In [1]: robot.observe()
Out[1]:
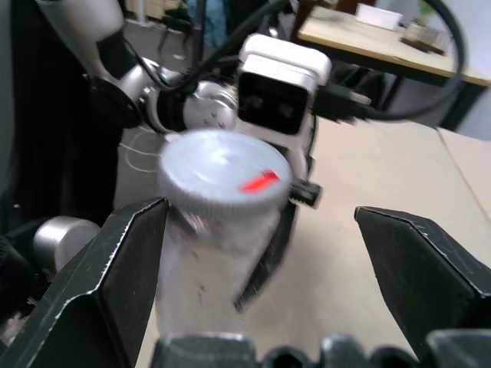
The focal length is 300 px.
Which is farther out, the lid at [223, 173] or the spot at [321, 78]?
spot at [321, 78]
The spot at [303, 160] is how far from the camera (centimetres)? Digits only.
20.2
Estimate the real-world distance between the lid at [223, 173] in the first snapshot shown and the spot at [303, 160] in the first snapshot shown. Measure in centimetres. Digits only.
10.8
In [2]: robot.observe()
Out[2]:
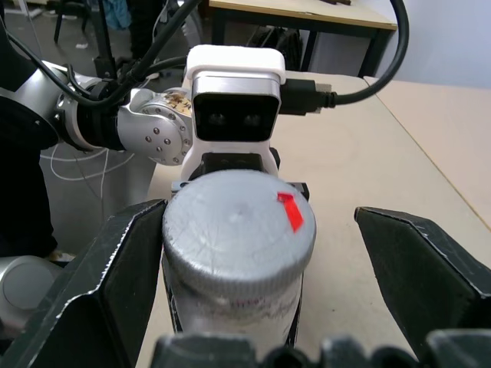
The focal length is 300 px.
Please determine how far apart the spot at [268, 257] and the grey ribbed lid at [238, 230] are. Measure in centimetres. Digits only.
1.1
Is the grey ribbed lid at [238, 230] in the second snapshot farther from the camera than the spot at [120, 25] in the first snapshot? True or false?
false
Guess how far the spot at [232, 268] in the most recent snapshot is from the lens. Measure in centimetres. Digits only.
7.7
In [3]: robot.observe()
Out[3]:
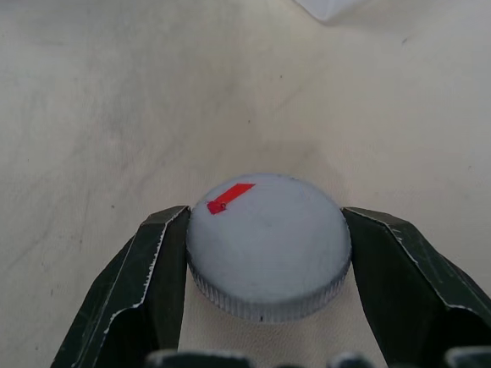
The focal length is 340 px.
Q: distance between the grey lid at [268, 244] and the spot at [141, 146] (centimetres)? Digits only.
7.3
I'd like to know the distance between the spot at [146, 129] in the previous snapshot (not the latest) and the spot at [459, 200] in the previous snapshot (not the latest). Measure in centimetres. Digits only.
39.8
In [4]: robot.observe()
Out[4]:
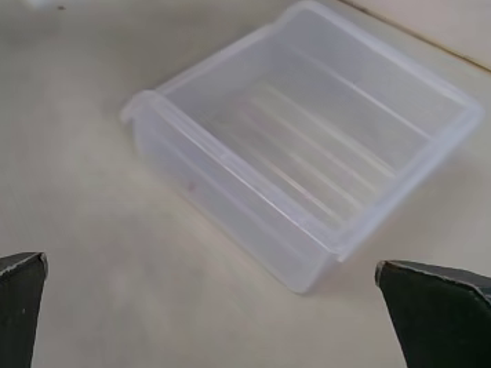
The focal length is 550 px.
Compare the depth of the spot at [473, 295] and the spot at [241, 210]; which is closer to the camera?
spot at [473, 295]
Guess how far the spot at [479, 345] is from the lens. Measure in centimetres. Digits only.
7.7
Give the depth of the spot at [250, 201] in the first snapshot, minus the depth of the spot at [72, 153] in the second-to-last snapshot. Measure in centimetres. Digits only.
-3.2
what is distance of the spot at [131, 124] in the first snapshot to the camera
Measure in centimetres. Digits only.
34.9
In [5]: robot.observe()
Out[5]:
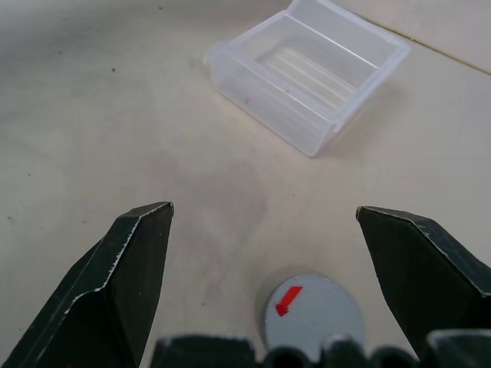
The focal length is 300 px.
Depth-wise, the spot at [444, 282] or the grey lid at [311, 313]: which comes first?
spot at [444, 282]
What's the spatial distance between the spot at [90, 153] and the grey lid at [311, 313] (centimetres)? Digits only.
15.8
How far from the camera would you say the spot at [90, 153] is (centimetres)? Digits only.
19.1
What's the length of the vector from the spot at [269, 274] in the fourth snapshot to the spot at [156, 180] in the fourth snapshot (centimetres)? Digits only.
6.3
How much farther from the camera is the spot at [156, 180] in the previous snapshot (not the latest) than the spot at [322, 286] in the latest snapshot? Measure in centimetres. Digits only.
9.5
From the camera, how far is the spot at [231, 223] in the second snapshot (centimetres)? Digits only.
8.5
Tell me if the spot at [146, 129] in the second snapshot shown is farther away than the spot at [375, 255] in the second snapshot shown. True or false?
true
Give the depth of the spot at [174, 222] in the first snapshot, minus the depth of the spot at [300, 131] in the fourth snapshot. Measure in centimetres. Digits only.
-15.5
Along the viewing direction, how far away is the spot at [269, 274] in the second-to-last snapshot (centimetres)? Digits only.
21.4
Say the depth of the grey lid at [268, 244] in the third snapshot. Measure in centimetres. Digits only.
8.5
